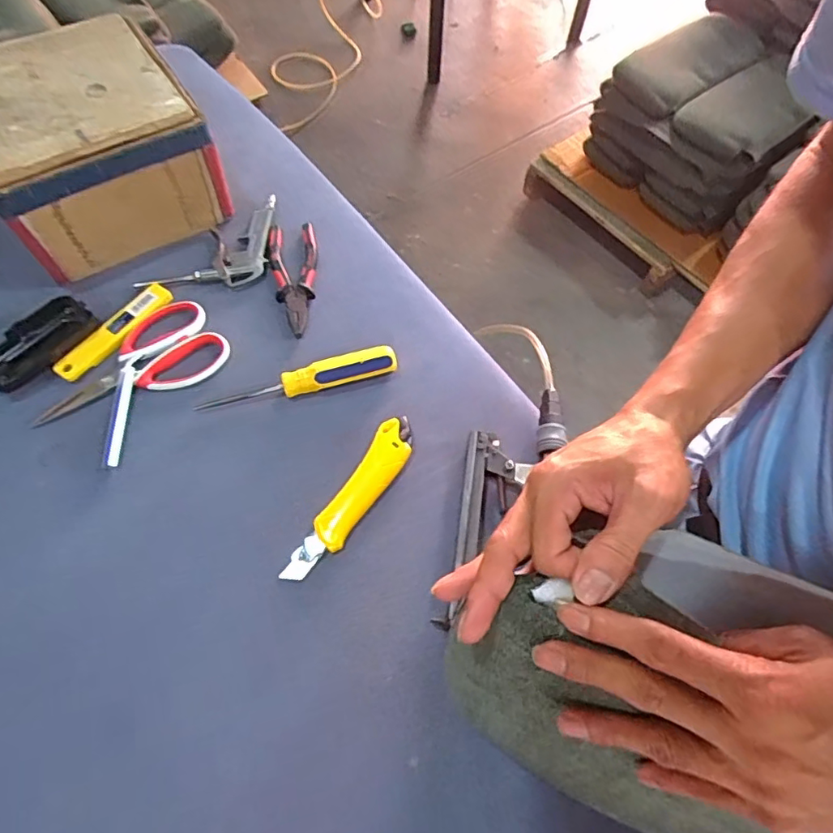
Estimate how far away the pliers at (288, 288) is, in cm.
60.7
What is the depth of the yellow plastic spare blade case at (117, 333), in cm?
56.2
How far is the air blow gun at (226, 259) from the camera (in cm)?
62.4
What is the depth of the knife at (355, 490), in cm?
49.2
